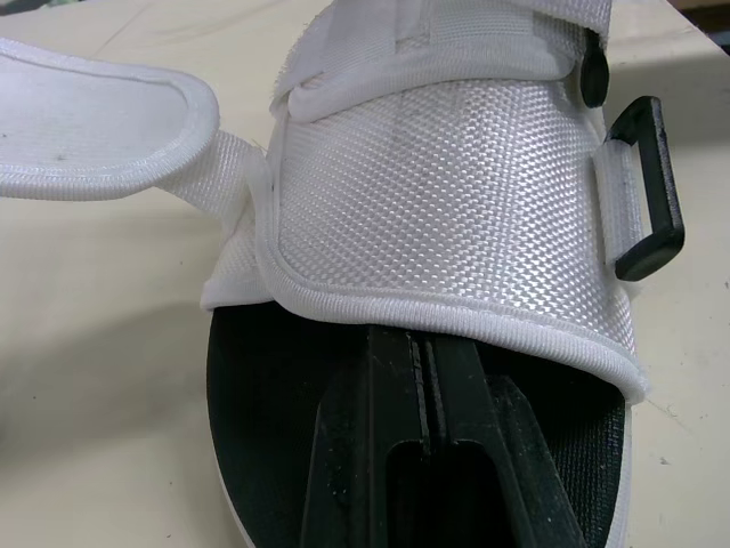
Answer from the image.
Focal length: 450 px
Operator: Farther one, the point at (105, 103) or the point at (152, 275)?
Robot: The point at (152, 275).
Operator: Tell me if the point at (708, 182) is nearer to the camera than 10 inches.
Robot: Yep.
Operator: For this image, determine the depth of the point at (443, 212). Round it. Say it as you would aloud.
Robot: Three inches.
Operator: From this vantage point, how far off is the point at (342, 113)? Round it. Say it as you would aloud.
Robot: Four inches.
